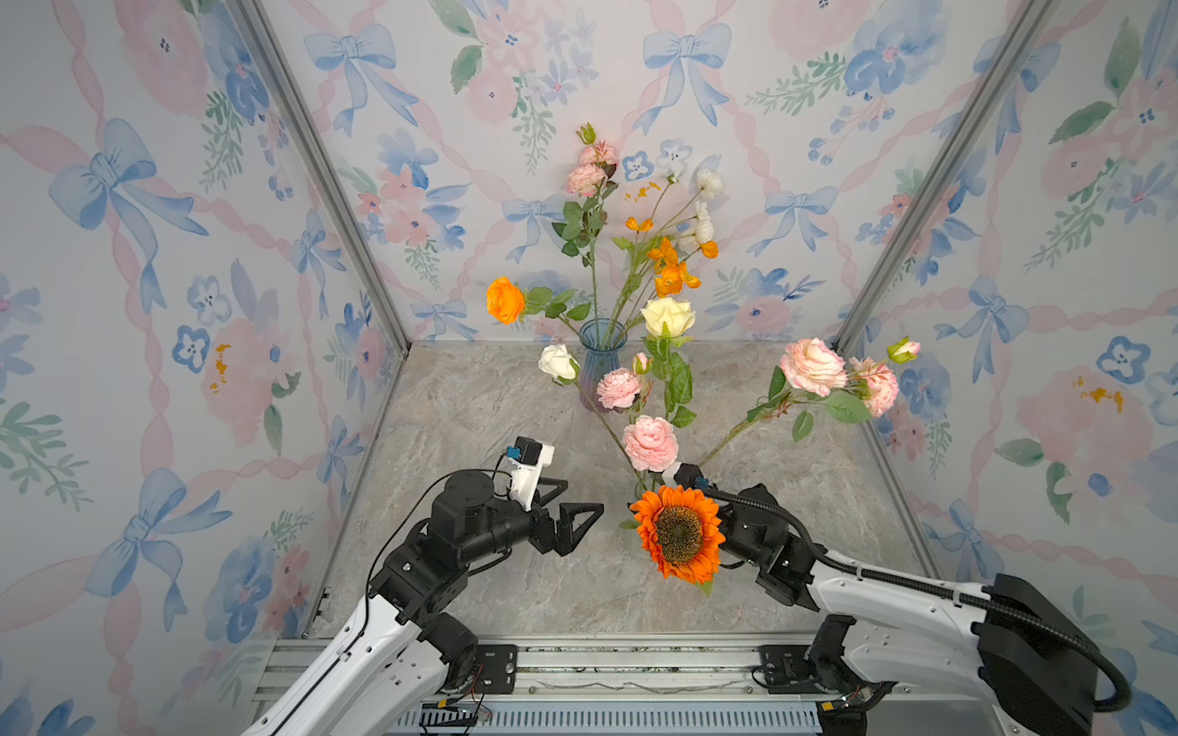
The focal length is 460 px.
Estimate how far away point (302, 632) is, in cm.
84.2
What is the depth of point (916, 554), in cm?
90.3
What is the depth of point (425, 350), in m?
1.23
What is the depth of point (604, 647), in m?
0.79
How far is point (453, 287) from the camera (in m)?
1.13
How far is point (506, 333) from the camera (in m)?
1.24
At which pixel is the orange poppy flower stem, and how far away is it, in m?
(665, 274), 0.831 m
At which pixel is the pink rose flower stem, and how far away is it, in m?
(581, 218), 0.878 m
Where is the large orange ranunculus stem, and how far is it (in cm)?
(507, 301), 71.9 cm
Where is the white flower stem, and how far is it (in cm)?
(693, 219), 88.5 cm
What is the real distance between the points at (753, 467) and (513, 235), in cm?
74.1
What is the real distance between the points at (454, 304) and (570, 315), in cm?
46.1
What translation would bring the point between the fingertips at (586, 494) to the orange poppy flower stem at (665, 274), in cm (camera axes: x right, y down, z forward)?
14.0, -36.7, 14.6
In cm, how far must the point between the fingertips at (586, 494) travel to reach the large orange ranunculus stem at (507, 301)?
32.3
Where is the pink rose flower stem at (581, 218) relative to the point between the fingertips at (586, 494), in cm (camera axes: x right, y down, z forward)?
-1.5, -48.6, 19.3
